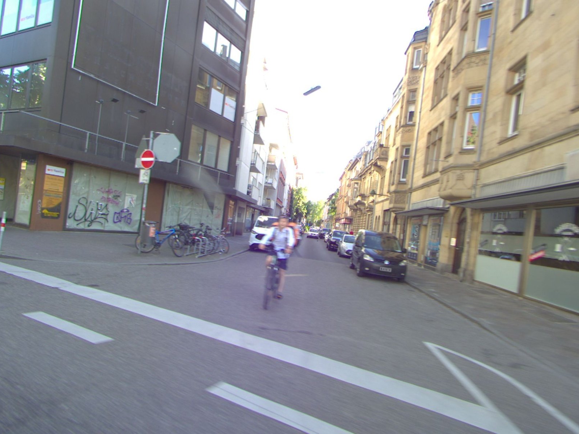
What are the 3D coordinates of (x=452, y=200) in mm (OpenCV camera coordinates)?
(7108, -704, 15739)

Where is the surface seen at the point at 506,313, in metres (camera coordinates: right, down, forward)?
(5.37, 2.31, 8.89)

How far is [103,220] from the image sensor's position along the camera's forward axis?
50.6ft

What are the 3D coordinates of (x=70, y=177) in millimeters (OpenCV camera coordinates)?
(-8642, -1486, 13979)

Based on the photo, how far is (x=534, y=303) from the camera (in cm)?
1003

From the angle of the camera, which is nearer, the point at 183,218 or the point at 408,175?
the point at 183,218

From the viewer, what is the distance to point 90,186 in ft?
48.5

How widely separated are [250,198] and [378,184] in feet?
43.6

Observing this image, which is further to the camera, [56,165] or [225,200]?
[225,200]

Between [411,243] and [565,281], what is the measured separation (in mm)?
14116

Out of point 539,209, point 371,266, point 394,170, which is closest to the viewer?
point 539,209

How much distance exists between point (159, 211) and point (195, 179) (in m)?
2.89

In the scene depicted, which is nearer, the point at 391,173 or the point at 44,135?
the point at 44,135

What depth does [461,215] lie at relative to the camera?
16.2 meters

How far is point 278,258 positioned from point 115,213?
11709mm

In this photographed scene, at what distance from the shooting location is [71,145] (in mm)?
13795

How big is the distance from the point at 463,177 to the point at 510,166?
2682mm

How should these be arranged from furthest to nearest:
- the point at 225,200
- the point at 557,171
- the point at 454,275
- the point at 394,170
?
the point at 394,170 → the point at 225,200 → the point at 454,275 → the point at 557,171

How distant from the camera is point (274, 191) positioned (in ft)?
169

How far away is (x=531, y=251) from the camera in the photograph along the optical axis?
10.4 meters

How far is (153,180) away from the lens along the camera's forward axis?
17.2m

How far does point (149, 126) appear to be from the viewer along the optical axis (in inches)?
669

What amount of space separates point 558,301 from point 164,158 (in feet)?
38.5
